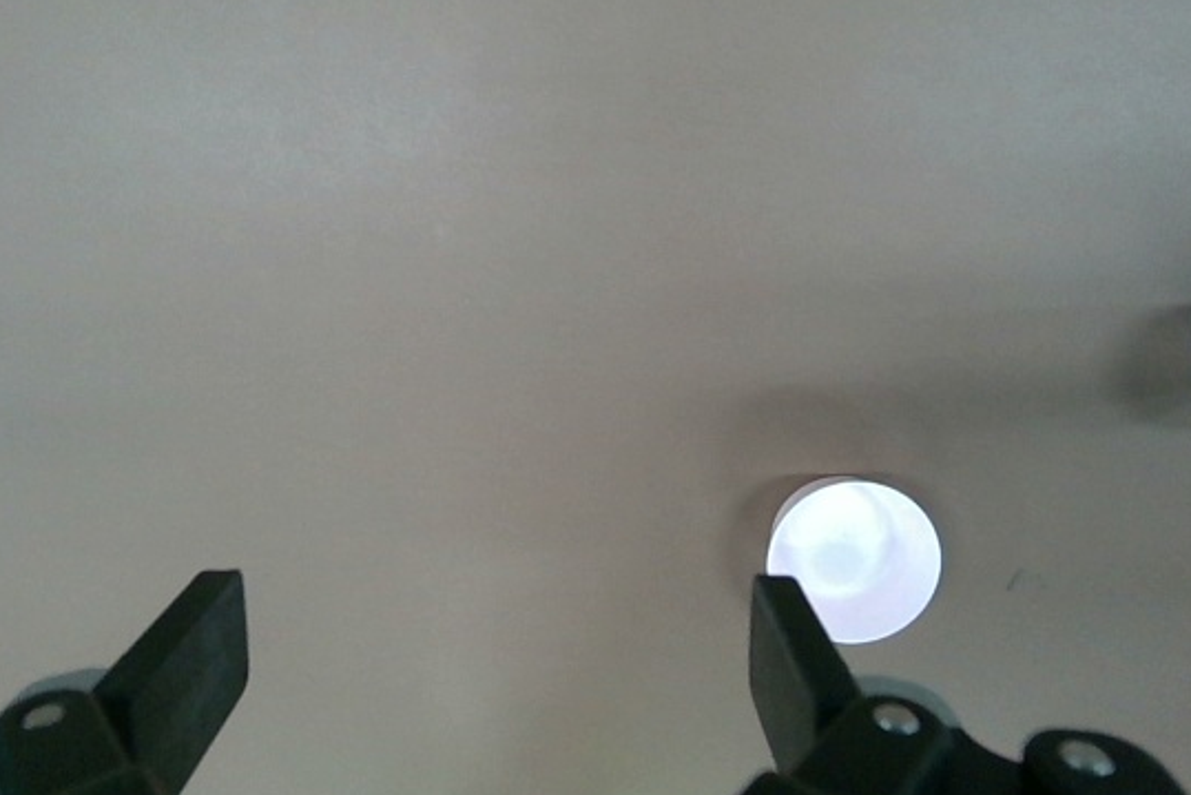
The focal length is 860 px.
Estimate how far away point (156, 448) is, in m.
0.66
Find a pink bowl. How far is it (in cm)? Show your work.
Location: (853, 556)
Endpoints: (798, 492), (918, 617)
Apparent size = √((918 − 798)² + (617 − 492)²) = 173 px
True size ≈ 12.8 cm
Distance from the camera = focal length × true size ÷ apparent size = 860 × 12.8 ÷ 173 = 63.6 cm
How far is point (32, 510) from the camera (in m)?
0.67
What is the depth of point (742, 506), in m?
0.64
